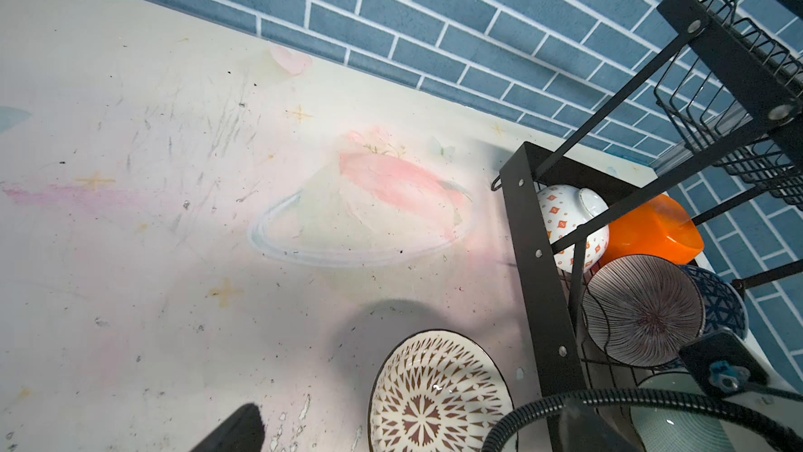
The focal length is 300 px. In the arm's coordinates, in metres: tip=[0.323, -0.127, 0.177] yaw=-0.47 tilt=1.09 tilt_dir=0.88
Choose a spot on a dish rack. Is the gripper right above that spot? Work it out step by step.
Dish rack: at (753, 112)
Spot straight below the gripper: (314, 438)
Gap right in the image ≈ 0.202 m
Gap up in the image ≈ 0.155 m
Image right, in the arm's axes = (cos(yaw), sin(yaw)) = (cos(-0.47), sin(-0.47)) = (0.892, -0.453)
Image up, in the arm's axes = (-sin(yaw), cos(yaw)) = (0.453, 0.892)
Move = gap right × image right + gap up × image up = 0.202 × (0.892, -0.453) + 0.155 × (0.453, 0.892) = (0.250, 0.047) m
Goal = tip + move = (0.323, -0.127) + (0.250, 0.047) = (0.573, -0.080) m
Distance to move = √(0.250² + 0.047²) = 0.254 m
Lined up (within 0.02 m)? 0.254 ≥ 0.02, so no
